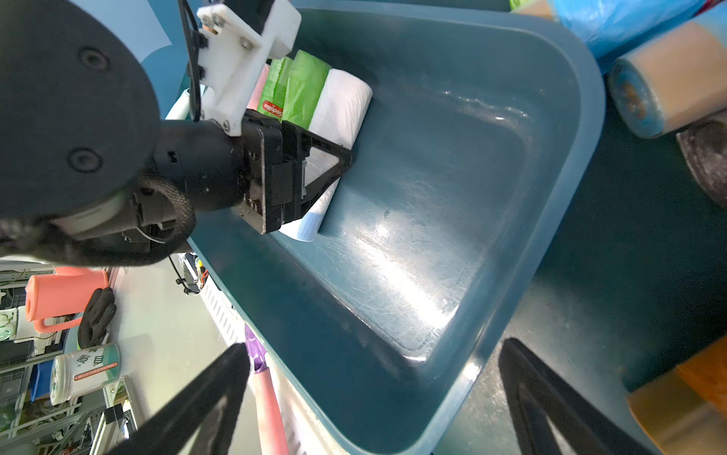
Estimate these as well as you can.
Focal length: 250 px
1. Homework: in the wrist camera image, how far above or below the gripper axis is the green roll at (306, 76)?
9.1 cm up
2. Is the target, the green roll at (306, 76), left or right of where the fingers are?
left
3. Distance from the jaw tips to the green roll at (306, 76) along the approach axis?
21.2 cm
